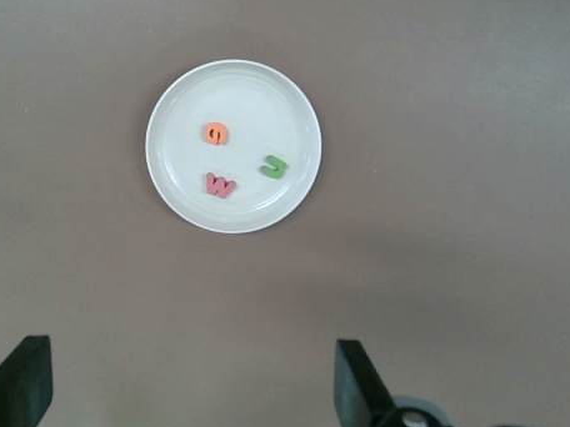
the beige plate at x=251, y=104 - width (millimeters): 199
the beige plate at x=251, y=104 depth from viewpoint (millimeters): 556
